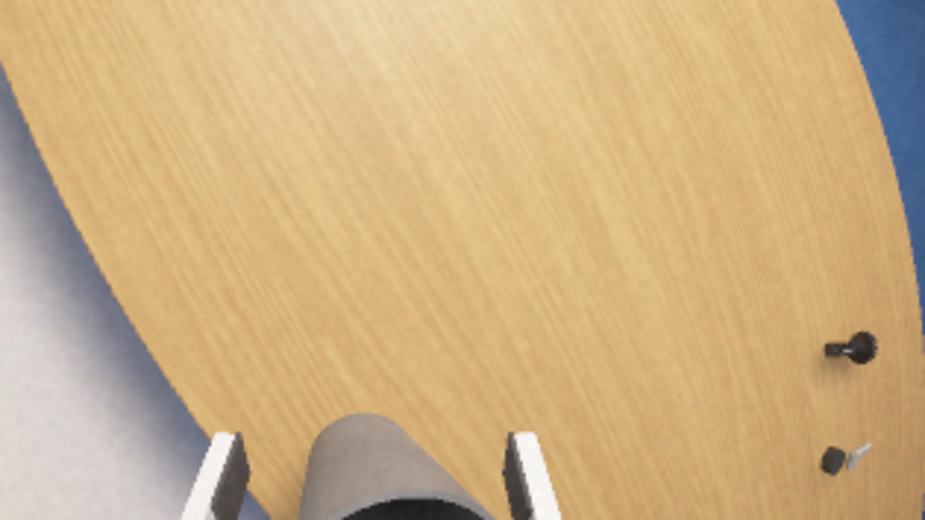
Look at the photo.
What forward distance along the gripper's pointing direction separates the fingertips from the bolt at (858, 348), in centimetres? about 17.0 centimetres
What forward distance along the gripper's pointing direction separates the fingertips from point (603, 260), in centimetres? about 16.5 centimetres
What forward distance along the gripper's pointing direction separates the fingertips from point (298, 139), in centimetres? about 15.3 centimetres
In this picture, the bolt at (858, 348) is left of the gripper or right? right
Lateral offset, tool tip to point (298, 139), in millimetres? left 43 millimetres
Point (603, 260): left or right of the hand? right
